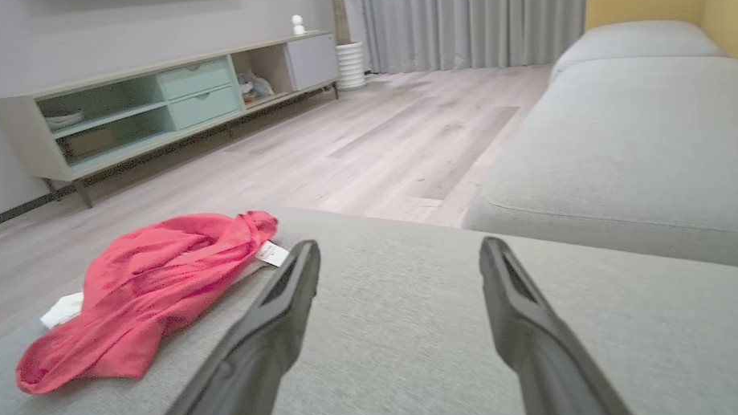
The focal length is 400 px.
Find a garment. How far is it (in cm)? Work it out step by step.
Location: (144, 292)
Endpoints: (42, 394), (220, 214)
Size in pixels = √((220 − 42)² + (394 − 214)²) = 253 px
Real size ≈ 23.3 cm
Depth = focal length × real size / size in pixels = 400 × 23.3 / 253 = 36.8 cm
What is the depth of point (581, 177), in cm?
56.4
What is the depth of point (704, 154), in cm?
55.1
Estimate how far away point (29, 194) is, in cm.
181.5
